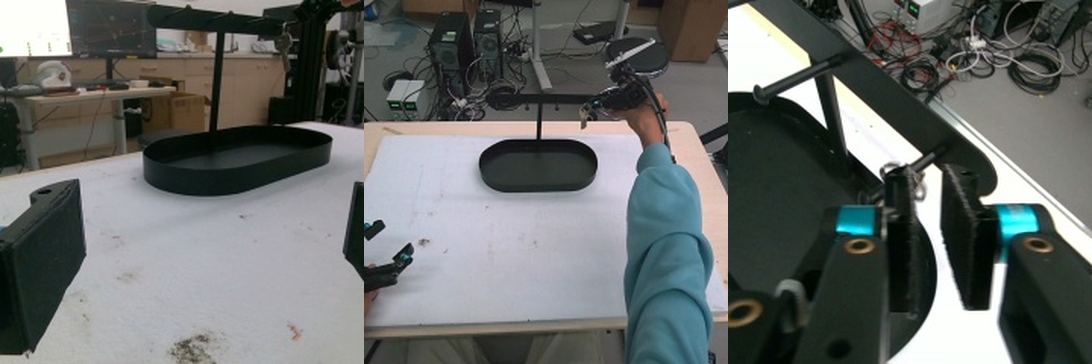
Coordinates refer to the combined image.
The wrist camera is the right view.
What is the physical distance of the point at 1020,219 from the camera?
3.11 inches

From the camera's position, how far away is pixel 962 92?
1410 millimetres

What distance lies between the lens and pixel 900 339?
0.843 feet

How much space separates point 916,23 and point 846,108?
1.18 m

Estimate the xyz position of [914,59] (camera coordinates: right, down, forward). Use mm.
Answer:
(14, -508, 1370)

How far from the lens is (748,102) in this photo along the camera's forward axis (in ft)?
1.11

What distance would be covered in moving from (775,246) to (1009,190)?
0.24 metres

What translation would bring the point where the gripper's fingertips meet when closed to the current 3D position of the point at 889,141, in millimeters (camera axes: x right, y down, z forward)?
(-26, -50, 245)

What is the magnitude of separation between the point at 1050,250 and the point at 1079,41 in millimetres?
1922

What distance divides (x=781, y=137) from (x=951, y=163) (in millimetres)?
255

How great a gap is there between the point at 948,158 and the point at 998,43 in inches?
61.71

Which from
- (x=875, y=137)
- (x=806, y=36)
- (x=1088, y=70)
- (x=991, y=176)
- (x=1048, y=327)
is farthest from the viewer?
(x=1088, y=70)

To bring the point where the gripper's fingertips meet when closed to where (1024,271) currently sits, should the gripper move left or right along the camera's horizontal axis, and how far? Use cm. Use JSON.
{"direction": "right", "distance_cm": 1.8}

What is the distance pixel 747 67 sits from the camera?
0.38m

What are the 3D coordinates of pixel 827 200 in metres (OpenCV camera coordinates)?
(-0.079, 0.018, 0.311)

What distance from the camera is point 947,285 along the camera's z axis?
0.29 m

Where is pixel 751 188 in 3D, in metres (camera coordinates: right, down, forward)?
(-0.152, 0.006, 0.307)

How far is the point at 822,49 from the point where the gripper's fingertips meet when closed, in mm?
96

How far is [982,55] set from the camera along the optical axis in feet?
4.83

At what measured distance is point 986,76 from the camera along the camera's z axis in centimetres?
147.0

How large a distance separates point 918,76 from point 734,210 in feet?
3.78

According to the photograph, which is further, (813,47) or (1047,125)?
(1047,125)

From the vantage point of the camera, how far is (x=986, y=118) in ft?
4.46

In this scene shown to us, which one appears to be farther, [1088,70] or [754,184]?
[1088,70]

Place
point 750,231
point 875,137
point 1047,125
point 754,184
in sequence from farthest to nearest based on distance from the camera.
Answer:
point 1047,125
point 875,137
point 754,184
point 750,231

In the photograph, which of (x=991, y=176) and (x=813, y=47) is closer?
(x=991, y=176)

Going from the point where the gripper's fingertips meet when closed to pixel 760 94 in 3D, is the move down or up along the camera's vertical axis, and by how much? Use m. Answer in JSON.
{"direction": "up", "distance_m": 0.042}
